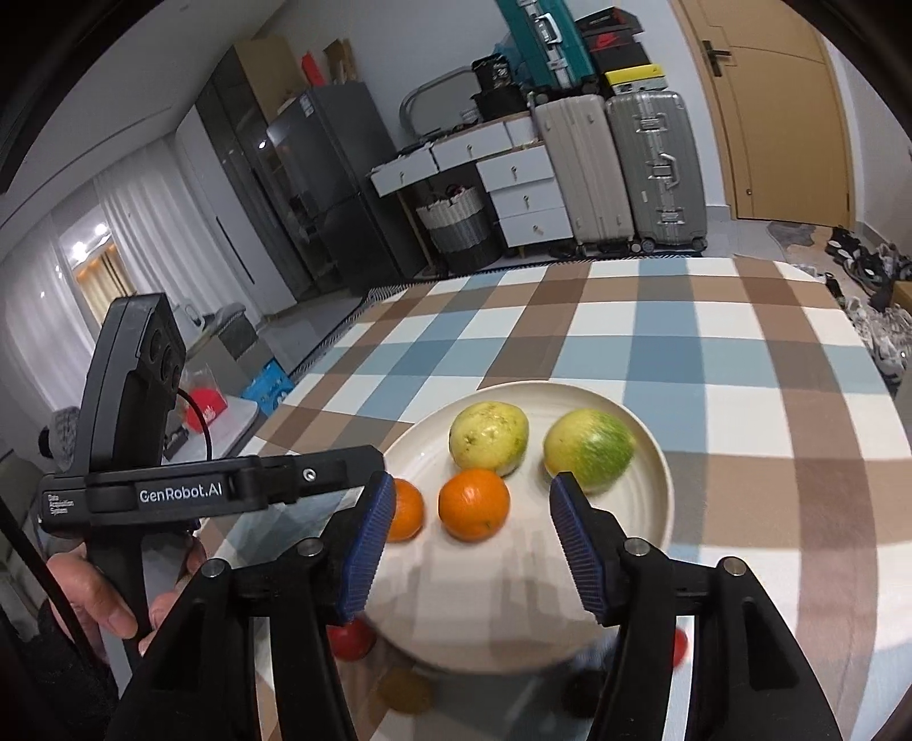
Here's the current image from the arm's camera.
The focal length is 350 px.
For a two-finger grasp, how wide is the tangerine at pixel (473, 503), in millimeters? 40 millimeters
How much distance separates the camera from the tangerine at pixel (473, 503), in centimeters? 18.4 centimeters
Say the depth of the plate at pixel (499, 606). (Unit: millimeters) 166 millimeters
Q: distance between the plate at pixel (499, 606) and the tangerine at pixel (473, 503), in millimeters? 61 millimeters
